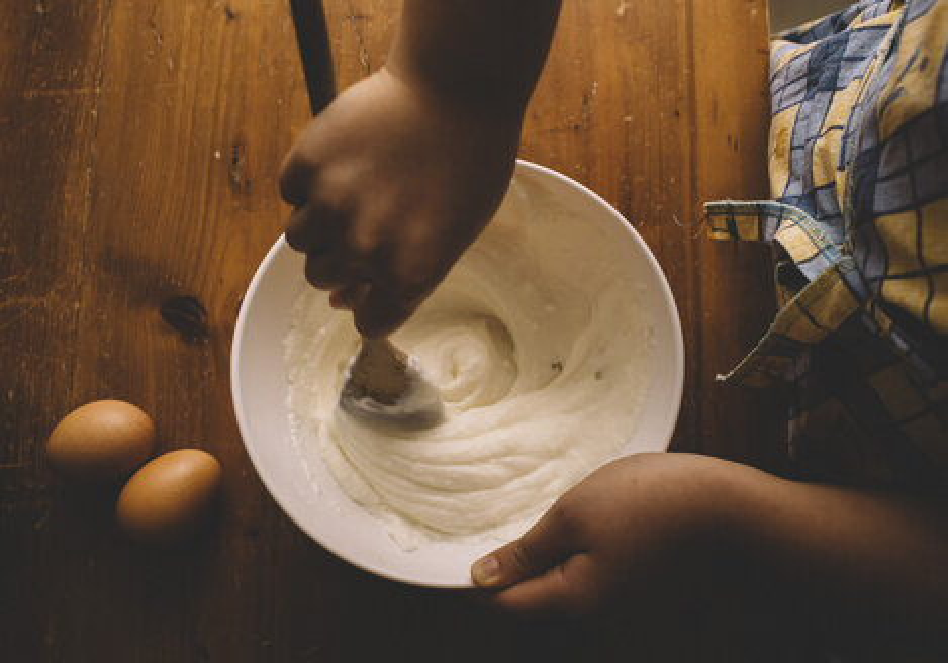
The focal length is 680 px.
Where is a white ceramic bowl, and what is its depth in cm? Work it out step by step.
Position in the image: (328, 498)
Edge pixels: (251, 457), (672, 308)
Span in the image = √((672 − 251)² + (457 − 308)²) = 447 px
True span ≈ 22.2 cm
Distance = focal length × true span / span in the image = 680 × 22.2 / 447 = 33.8 cm
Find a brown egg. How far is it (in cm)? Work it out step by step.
Position in the image: (102, 441)
Edge pixels: (47, 455), (154, 427)
Span in the image = √((154 − 47)² + (455 − 427)²) = 111 px
True span ≈ 5.9 cm
Distance = focal length × true span / span in the image = 680 × 5.9 / 111 = 36.1 cm
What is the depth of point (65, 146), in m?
0.408
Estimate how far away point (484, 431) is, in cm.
38.3
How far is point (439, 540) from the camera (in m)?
0.357
